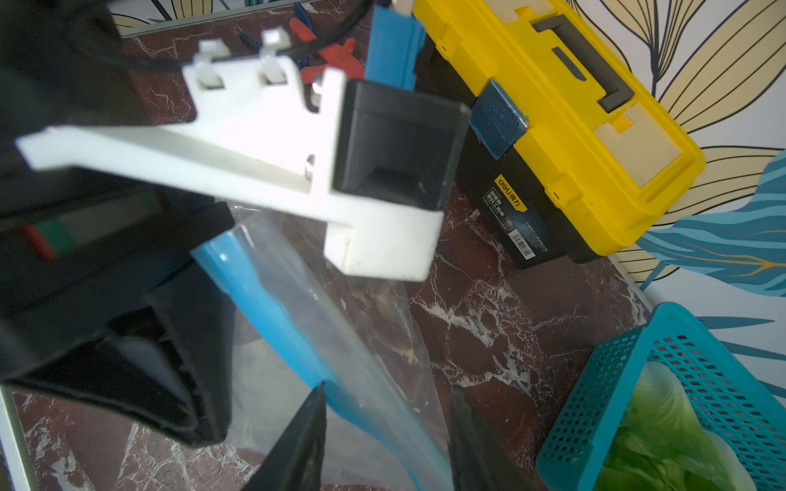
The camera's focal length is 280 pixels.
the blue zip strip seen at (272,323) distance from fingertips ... 4.6 centimeters.
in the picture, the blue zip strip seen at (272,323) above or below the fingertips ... Above.
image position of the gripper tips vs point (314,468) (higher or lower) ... Higher.
